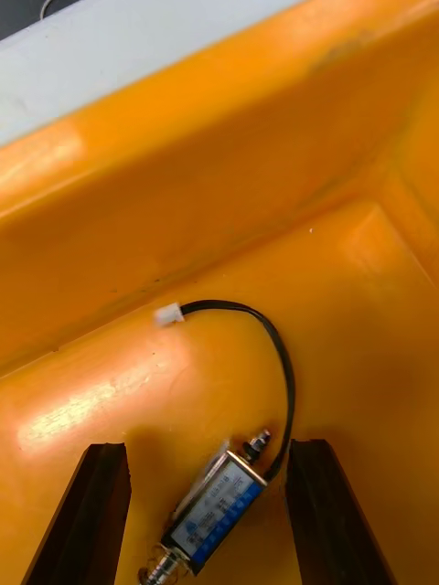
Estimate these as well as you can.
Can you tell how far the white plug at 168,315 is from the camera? Approx. 12.2 cm.
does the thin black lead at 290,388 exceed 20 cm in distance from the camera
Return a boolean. False
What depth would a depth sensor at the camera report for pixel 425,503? Approx. 10.2 cm.
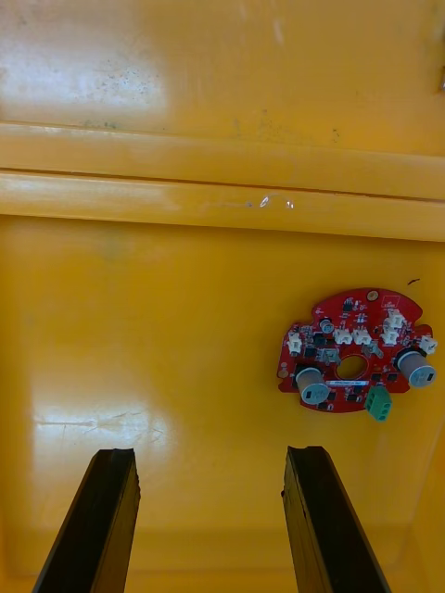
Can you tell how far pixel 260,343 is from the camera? Approx. 22.0 cm.
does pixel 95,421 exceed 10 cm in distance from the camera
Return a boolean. True
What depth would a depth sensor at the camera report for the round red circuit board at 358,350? Approx. 21.4 cm.
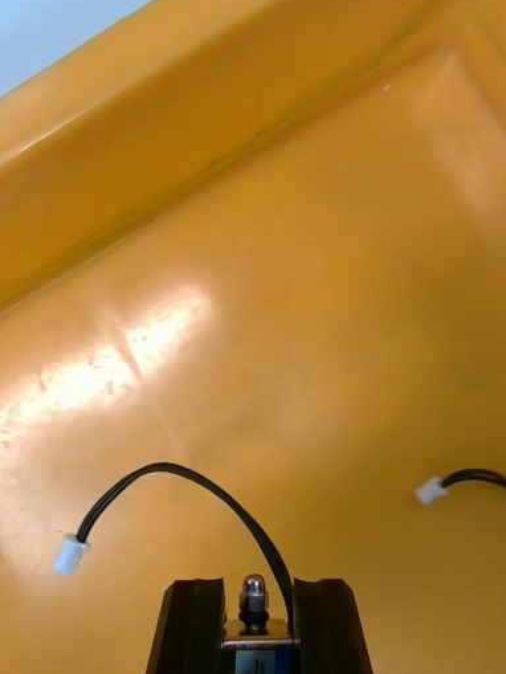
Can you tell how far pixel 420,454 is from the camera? Approx. 17.5 cm.
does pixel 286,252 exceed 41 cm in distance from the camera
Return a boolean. False
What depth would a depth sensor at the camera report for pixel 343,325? Approx. 17.8 cm.
